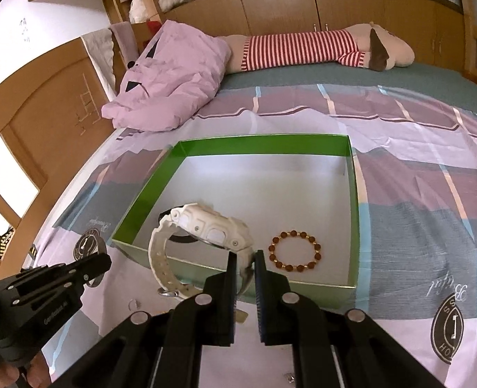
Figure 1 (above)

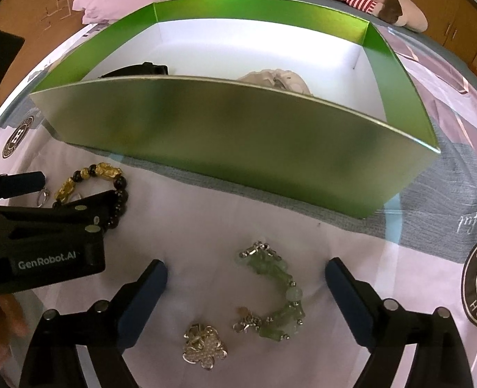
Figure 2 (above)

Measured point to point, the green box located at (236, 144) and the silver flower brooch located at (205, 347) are 10 cm apart.
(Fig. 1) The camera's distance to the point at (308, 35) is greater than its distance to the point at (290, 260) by 51 cm.
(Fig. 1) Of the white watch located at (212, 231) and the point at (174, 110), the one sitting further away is the point at (174, 110).
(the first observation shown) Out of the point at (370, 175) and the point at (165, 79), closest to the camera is the point at (370, 175).
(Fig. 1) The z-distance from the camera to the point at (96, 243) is 35 cm.
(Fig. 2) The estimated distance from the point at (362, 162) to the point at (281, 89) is 5 cm.
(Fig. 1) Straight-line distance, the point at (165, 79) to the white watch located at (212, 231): 65 cm.
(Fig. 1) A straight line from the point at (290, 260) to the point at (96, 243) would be 36 cm long.
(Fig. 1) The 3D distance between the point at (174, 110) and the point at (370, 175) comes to 52 cm.
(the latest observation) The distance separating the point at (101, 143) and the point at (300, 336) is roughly 19 cm.
